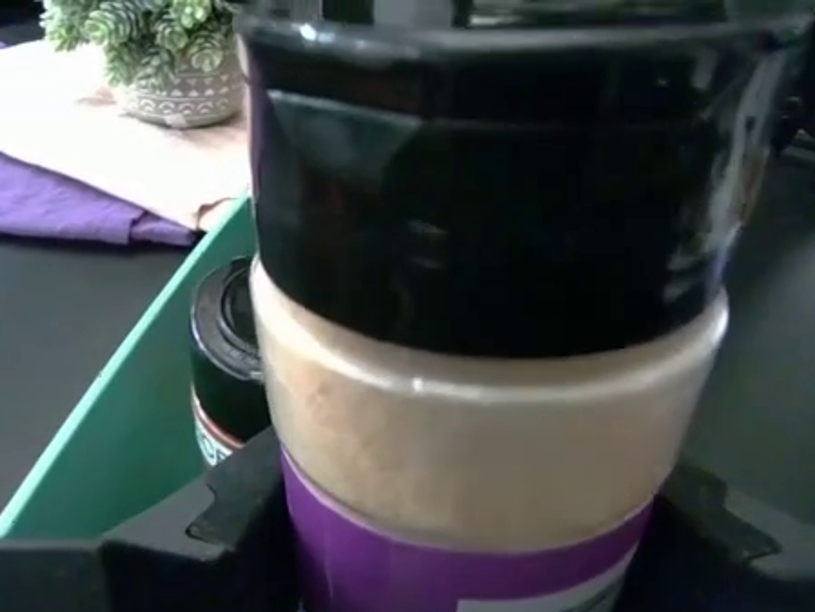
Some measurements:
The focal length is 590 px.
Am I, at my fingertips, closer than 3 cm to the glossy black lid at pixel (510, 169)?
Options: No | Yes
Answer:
No
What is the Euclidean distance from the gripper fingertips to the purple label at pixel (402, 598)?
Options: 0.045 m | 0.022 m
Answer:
0.045 m
